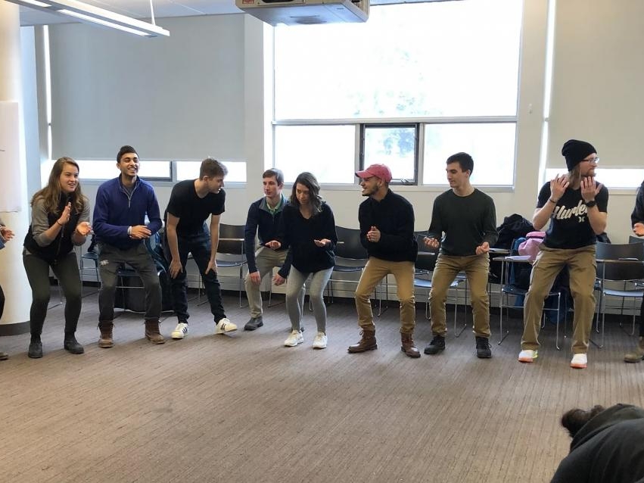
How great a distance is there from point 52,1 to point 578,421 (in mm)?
4506

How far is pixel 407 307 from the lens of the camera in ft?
16.7

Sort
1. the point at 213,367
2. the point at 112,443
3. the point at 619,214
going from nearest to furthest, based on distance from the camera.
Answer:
the point at 112,443
the point at 213,367
the point at 619,214

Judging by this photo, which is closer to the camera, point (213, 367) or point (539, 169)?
point (213, 367)

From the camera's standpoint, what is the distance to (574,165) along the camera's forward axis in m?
4.72

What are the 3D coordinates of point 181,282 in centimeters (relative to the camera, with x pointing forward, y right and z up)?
(570, -123, -36)

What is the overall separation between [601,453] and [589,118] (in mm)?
5727

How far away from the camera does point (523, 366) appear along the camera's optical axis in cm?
485

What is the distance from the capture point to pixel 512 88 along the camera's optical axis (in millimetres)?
6721

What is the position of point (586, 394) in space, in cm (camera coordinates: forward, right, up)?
(423, 171, -99)

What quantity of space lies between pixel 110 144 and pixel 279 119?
7.15 feet

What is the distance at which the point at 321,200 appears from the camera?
5188mm

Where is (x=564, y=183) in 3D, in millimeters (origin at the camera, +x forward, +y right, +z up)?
(4688, 1741, 415)

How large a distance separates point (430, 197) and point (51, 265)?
386 centimetres

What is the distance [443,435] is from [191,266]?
15.8 ft

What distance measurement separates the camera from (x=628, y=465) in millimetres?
1256

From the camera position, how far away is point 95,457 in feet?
10.5

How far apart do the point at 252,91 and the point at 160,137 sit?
4.33 ft

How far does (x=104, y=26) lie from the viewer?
18.4ft

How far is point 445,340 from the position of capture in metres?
5.58

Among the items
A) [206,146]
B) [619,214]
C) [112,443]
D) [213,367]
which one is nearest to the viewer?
[112,443]

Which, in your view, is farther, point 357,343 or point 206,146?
point 206,146
